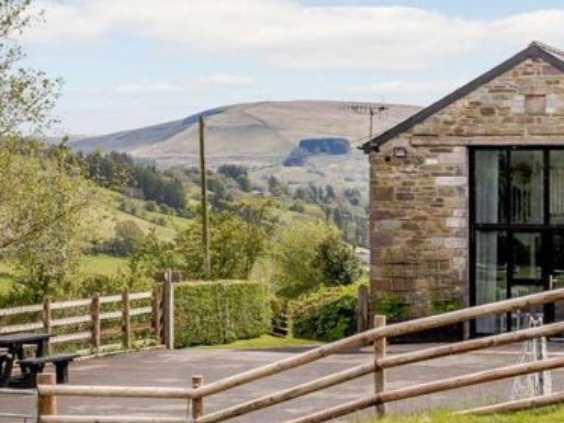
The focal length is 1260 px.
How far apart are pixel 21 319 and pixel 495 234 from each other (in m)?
10.4

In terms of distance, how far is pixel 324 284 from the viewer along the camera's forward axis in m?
56.5

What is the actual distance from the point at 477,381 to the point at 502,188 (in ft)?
51.5

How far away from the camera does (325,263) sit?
58.0 meters

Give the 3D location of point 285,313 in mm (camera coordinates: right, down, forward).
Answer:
(104, 3522, 43310)

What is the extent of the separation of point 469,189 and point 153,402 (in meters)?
10.9

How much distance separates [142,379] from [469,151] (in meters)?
9.17

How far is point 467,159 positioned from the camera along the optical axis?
27537 mm

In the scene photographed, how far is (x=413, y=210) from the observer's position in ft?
90.9

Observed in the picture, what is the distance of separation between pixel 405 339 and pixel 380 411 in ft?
50.5

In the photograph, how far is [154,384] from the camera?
22.2 metres

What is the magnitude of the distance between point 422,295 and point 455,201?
218 cm

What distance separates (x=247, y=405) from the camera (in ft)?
41.6

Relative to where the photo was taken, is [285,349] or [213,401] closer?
[213,401]

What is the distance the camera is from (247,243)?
54.3 m

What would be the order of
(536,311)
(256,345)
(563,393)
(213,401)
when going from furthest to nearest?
(256,345) > (536,311) > (213,401) > (563,393)

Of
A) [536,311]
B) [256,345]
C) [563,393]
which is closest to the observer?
[563,393]

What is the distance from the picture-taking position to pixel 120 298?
29492mm

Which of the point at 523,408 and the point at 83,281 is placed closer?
the point at 523,408

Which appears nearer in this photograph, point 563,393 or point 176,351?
point 563,393

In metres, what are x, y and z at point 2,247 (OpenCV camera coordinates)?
(-6.26, 0.79, 28.05)

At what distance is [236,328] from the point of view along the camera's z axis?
35513mm

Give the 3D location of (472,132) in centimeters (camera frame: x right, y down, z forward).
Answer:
(412, -171, 2739)
